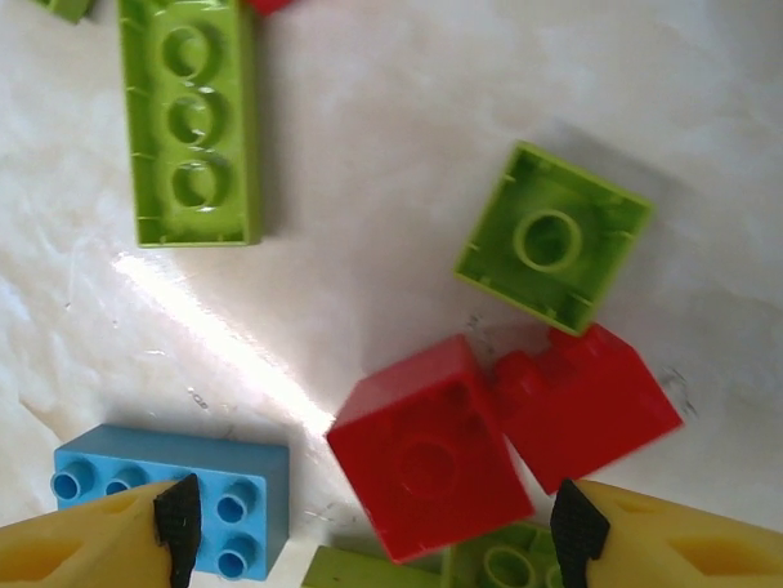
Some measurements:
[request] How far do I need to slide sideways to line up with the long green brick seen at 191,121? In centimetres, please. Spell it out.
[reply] Left five centimetres.
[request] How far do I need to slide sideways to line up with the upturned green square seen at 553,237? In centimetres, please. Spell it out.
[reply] Right four centimetres.
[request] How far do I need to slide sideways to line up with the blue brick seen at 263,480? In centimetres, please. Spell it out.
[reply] Left three centimetres.
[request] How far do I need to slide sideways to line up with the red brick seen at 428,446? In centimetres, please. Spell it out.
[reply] Right one centimetre.
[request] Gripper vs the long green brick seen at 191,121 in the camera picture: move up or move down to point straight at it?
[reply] Up.
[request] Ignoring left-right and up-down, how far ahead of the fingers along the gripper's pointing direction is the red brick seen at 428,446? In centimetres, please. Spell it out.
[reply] One centimetre.
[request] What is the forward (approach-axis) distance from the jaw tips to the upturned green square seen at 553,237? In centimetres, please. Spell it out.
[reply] Four centimetres.
